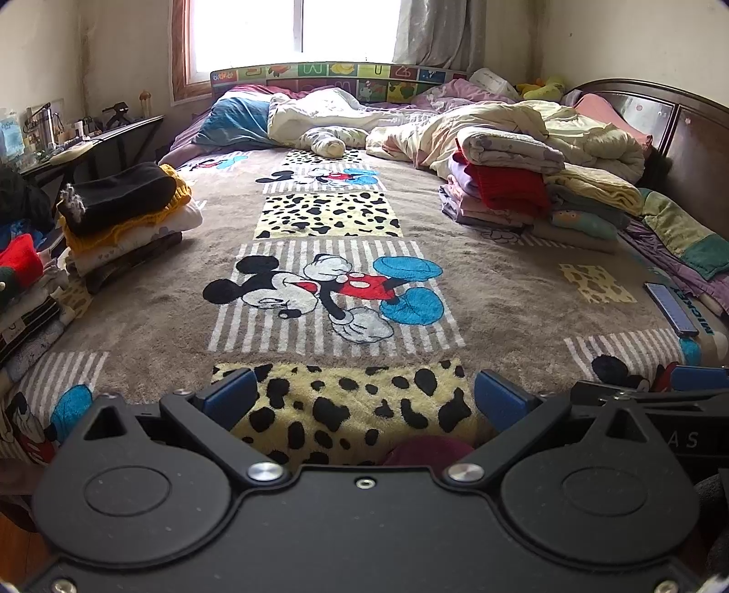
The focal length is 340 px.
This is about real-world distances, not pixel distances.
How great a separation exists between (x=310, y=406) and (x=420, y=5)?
2060 millimetres

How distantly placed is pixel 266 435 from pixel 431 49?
204.0 cm

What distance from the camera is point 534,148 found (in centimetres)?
61.7

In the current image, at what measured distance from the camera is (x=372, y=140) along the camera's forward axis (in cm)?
128.5

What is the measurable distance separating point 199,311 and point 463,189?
0.58 m

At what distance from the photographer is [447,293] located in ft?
1.70

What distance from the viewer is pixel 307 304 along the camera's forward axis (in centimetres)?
48.3

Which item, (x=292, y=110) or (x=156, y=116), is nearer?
(x=292, y=110)

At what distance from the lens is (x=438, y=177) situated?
102.3cm

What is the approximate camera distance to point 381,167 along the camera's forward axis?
1.11 meters

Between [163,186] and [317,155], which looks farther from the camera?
[317,155]

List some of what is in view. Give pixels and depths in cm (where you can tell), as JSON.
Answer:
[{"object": "Mickey Mouse blanket", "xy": [328, 292], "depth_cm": 50.8}, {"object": "cluttered desk", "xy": [78, 146]}]

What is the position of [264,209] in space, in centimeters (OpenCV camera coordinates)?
(-25.0, -20.8, 78.7)

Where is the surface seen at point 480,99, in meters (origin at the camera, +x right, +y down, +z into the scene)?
(0.587, -0.998, 1.463)

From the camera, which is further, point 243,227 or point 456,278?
point 243,227

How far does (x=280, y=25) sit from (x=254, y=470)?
2.22 m

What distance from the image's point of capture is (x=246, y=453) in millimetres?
66

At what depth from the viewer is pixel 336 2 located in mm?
1437
